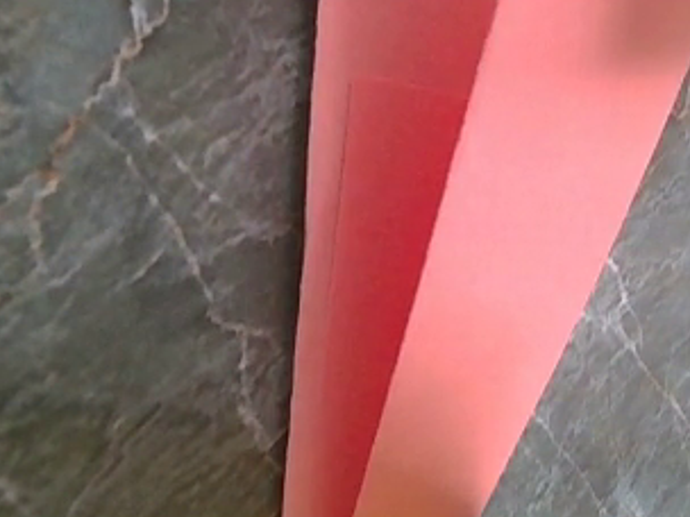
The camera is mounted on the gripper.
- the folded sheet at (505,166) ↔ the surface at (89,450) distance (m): 0.05
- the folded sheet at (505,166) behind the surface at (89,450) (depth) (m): 0.02
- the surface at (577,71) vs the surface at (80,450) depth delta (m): 0.03
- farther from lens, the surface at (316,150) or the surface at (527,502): surface at (527,502)
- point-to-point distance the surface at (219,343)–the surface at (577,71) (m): 0.05
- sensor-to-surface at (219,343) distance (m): 0.08
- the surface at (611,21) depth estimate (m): 0.10
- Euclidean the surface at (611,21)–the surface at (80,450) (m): 0.07
